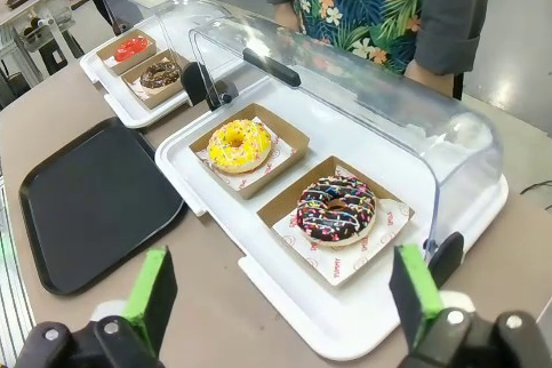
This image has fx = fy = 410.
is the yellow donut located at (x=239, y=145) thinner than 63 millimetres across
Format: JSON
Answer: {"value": false}
